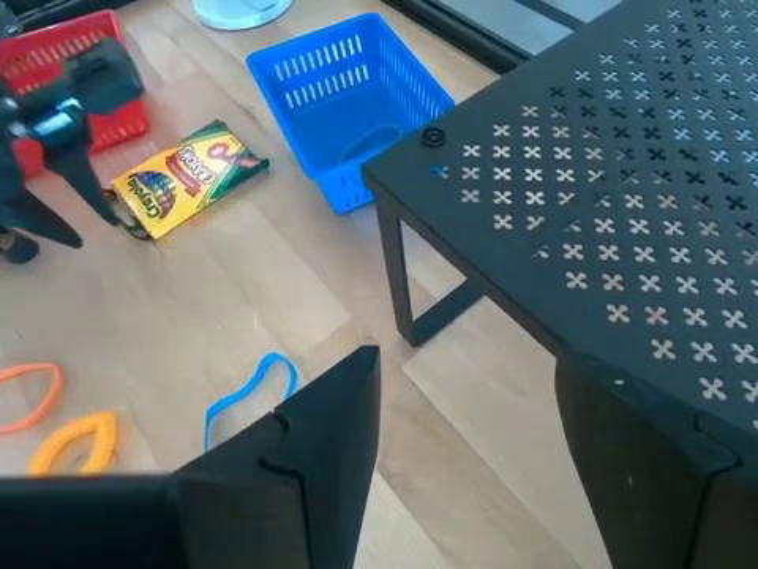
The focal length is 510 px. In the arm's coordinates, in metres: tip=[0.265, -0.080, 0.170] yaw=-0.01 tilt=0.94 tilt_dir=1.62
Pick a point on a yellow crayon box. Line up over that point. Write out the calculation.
Yellow crayon box: at (190, 174)
Going straight down, the gripper lands at: (477, 513)
Offset right in the image ≈ -0.210 m
Offset up in the image ≈ 0.240 m
Image right, in the arm's axes = (cos(yaw), sin(yaw)) = (cos(-0.01), sin(-0.01)) = (1.000, -0.010)
Image up, in the arm's axes = (-sin(yaw), cos(yaw)) = (0.010, 1.000)
Move = offset right * image right + offset up * image up = -0.210 * (1.000, -0.010) + 0.240 * (0.010, 1.000) = (-0.208, 0.242) m
Goal = tip + move = (0.265, -0.080) + (-0.208, 0.242) = (0.057, 0.162) m
Distance to move = sqrt((-0.208)^2 + 0.242^2) = 0.319 m
Already lined up (within 0.02 m)? 0.319 >= 0.02, so no
